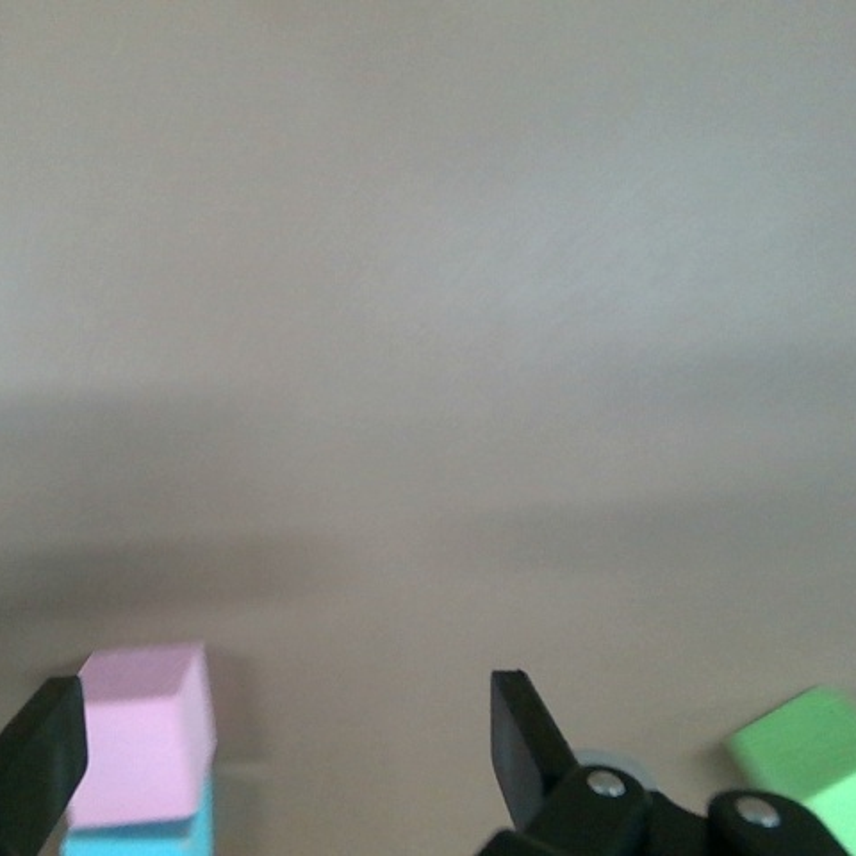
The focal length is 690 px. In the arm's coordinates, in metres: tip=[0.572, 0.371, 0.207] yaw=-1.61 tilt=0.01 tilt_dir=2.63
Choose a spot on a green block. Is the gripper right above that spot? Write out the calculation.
Green block: at (823, 764)
Going straight down, the gripper lands at: (314, 491)
Offset right in the image ≈ 0.263 m
Offset up in the image ≈ -0.140 m
Image right, in the arm's axes = (cos(yaw), sin(yaw)) = (cos(-1.61), sin(-1.61)) = (-0.039, -0.999)
Image up, in the arm's axes = (-sin(yaw), cos(yaw)) = (0.999, -0.039)
Move = offset right × image right + offset up × image up = 0.263 × (-0.039, -0.999) + (-0.140) × (0.999, -0.039) = (-0.150, -0.257) m
Goal = tip + move = (0.572, 0.371) + (-0.150, -0.257) = (0.422, 0.114) m
Distance to move = √((-0.150)² + (-0.257)²) = 0.298 m
Lined up (within 0.02 m)? 0.298 ≥ 0.02, so no
